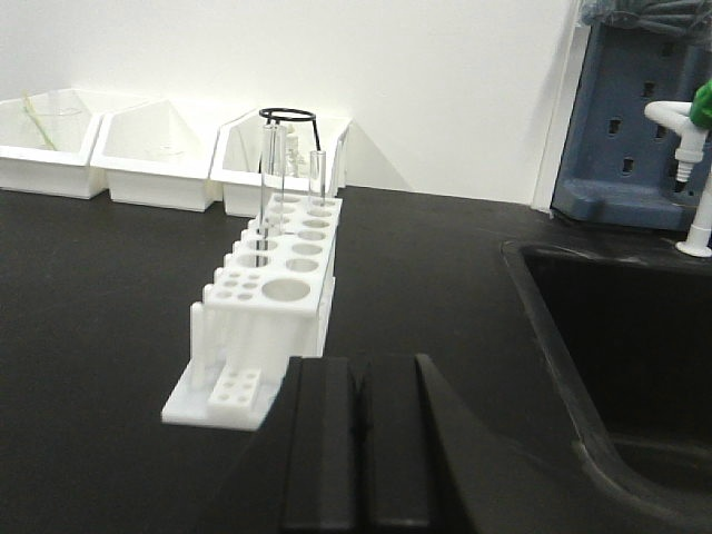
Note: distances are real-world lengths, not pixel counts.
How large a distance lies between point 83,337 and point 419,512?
445 mm

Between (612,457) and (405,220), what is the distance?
0.467 meters

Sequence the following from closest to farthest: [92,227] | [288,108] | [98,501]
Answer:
1. [98,501]
2. [92,227]
3. [288,108]

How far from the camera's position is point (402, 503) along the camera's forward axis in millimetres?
77

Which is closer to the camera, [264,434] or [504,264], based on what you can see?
[264,434]

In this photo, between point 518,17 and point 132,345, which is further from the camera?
point 518,17

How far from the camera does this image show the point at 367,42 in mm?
854

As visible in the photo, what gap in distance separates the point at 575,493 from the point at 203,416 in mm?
242

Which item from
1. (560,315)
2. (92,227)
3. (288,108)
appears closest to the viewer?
(92,227)

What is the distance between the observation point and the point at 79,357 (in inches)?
16.89

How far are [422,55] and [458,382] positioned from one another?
57.8cm

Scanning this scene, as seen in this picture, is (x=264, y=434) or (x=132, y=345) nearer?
(x=264, y=434)

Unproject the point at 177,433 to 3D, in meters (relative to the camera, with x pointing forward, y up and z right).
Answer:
(0.363, -0.120, -0.116)

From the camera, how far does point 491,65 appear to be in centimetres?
84.9

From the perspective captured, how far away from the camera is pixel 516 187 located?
91.2 centimetres

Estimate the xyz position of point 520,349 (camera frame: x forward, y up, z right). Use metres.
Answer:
(0.496, -0.091, 0.148)

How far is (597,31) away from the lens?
2.593ft

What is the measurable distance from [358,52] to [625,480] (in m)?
0.697

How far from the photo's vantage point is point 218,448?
0.353 meters

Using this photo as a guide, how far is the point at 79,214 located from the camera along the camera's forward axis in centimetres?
70.9

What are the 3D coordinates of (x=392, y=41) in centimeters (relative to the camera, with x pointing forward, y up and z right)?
(84.9, 31.8, 5.7)

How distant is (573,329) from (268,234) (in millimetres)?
501

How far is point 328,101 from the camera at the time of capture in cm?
89.2
